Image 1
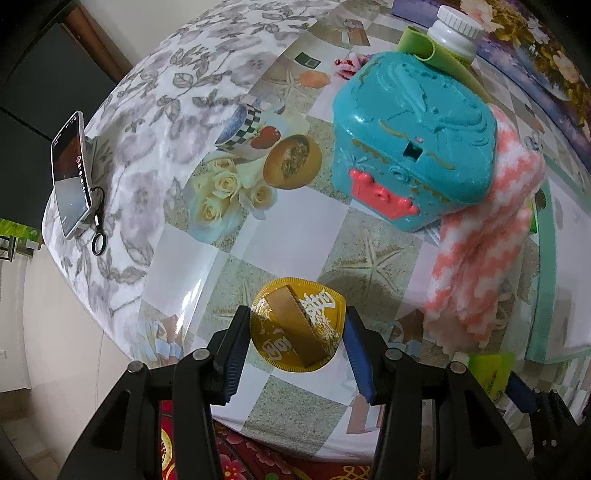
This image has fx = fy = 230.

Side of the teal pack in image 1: right.
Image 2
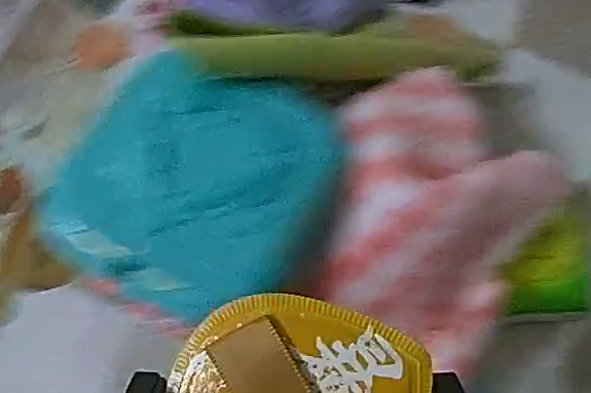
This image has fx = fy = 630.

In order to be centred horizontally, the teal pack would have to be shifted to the right.
